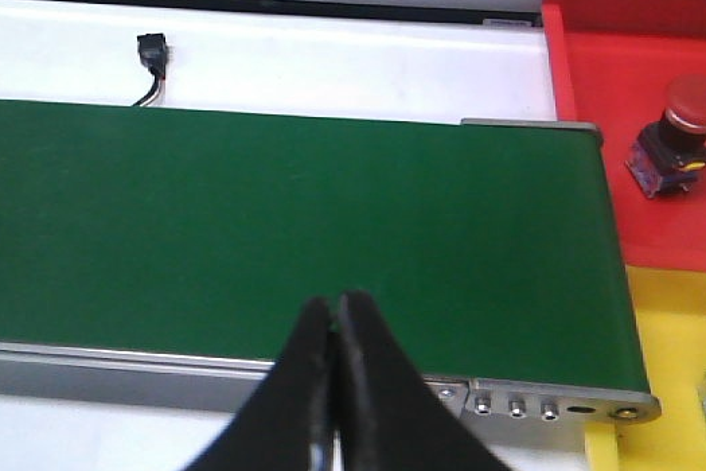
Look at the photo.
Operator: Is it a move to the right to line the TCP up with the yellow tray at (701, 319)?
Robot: Yes
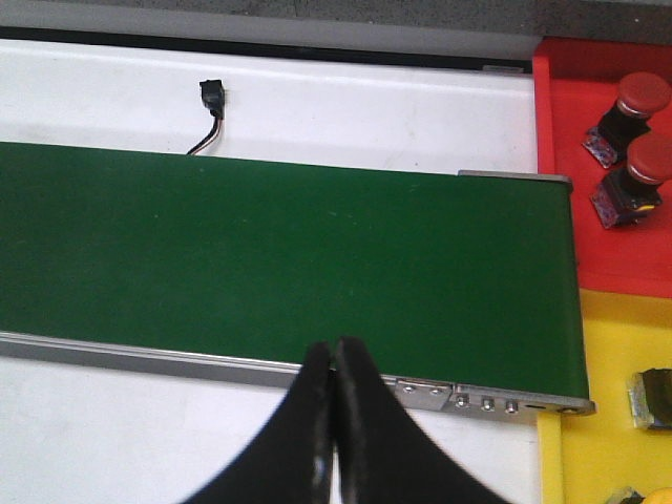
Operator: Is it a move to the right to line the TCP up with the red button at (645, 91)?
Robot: Yes
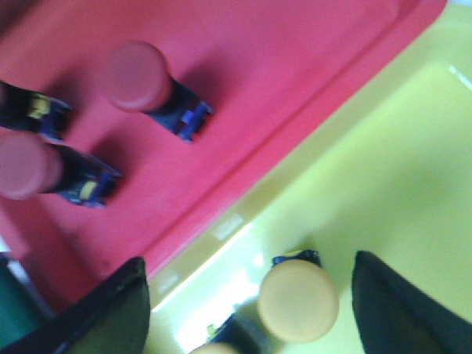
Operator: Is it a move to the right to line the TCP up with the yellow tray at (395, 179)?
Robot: Yes
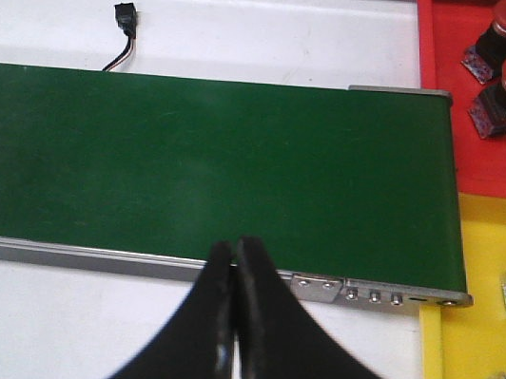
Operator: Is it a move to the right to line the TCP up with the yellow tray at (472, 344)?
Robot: Yes
